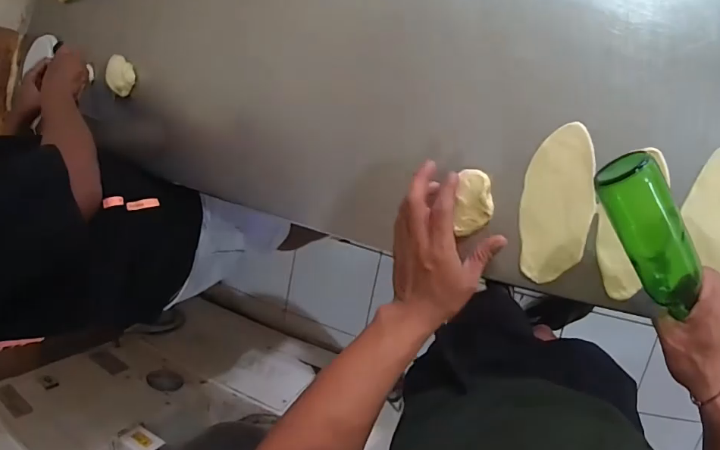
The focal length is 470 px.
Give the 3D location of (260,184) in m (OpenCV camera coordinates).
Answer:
(-0.144, -0.056, 0.656)

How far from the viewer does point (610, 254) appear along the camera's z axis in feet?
1.535

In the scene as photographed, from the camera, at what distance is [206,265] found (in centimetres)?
84.1

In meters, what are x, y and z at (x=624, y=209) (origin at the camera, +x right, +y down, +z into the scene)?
(0.220, -0.012, 0.345)

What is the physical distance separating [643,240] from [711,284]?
0.089m

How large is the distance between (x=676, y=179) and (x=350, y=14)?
459 mm

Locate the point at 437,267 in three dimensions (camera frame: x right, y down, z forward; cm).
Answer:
(7.6, 4.2, 45.1)

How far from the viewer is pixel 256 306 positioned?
65.41 inches

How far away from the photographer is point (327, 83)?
0.597 meters

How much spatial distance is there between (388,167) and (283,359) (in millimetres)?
1044

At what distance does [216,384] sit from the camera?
1.252 meters

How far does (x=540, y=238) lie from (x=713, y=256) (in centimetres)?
21.2

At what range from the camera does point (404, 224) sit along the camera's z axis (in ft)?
1.583

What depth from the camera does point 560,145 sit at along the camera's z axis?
0.471 metres

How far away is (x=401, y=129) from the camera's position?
564mm

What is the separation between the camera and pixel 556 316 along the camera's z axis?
1.184 metres

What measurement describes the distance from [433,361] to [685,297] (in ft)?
1.114
